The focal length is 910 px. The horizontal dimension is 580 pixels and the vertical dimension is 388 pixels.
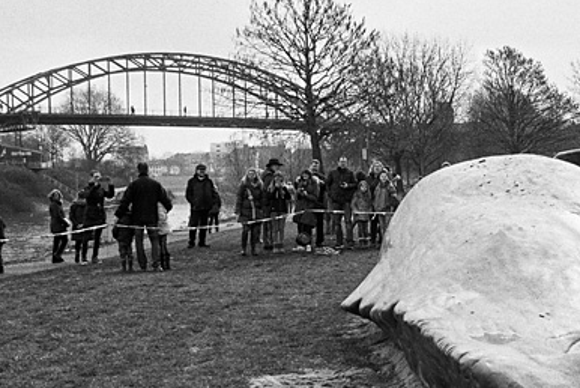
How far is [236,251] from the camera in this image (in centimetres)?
2162

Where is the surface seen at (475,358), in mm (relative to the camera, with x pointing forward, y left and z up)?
(4305, -899, -799)

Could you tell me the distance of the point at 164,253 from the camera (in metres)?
17.6

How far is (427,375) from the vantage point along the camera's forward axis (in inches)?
203

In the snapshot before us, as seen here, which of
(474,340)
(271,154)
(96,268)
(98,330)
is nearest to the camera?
(474,340)

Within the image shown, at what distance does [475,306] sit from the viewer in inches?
198

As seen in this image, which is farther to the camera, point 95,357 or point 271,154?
point 271,154

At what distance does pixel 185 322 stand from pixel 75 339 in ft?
4.33

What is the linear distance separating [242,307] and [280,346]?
110 inches

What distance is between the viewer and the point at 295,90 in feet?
126

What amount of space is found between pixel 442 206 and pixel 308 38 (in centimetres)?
3217

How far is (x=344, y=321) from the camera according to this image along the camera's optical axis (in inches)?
414

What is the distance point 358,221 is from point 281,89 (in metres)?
19.1

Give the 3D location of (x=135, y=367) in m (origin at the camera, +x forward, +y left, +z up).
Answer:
(8.70, 1.42, -1.63)

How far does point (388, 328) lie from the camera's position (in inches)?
230

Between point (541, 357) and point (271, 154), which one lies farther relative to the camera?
point (271, 154)

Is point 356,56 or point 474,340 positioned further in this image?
point 356,56

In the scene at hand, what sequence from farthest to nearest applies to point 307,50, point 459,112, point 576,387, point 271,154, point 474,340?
point 271,154
point 459,112
point 307,50
point 474,340
point 576,387

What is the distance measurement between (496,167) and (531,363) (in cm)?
326

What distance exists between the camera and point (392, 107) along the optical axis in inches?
1947

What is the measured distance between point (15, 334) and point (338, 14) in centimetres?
2991

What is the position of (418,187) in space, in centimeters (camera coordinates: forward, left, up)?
(775, -110, 6)

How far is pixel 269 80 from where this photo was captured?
1569 inches
